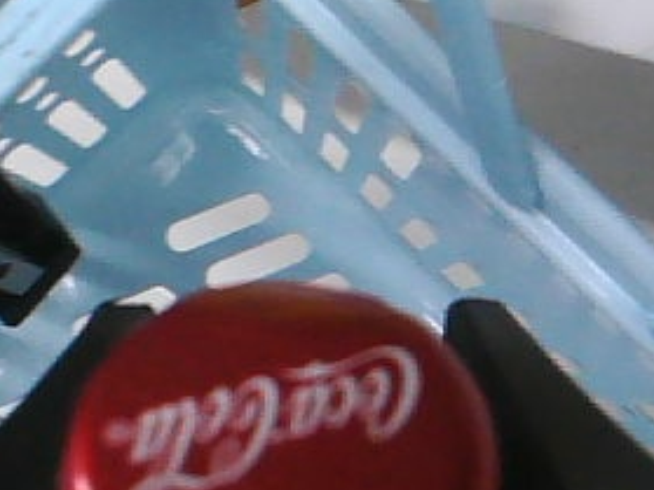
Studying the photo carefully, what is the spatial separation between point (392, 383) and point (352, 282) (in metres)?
0.266

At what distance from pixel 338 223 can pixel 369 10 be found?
0.403 ft

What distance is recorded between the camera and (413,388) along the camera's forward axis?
79 mm

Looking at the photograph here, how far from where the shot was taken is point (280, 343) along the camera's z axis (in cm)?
8.0

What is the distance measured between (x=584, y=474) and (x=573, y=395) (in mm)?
13

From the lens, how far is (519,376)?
10.0 centimetres

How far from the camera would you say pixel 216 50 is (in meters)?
0.322

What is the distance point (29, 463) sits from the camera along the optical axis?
0.088 meters

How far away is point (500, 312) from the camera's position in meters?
0.114

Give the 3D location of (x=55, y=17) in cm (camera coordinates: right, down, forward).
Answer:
(-3.2, -2.7, 13.4)

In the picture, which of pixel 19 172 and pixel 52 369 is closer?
pixel 52 369

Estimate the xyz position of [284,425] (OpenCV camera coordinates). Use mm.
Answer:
(-3, 11, 76)

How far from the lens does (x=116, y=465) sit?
0.245 feet

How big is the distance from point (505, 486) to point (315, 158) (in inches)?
9.85

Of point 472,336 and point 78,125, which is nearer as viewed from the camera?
point 472,336

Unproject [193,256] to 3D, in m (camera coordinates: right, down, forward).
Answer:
(-0.040, 0.003, 0.349)

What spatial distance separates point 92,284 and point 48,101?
56 mm

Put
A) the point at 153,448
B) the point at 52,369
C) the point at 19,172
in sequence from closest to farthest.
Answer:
the point at 153,448, the point at 52,369, the point at 19,172

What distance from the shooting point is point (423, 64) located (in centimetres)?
22.4

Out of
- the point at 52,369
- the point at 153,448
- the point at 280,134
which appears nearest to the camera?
the point at 153,448

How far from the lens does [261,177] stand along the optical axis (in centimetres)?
34.7

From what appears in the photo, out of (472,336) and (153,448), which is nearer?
(153,448)
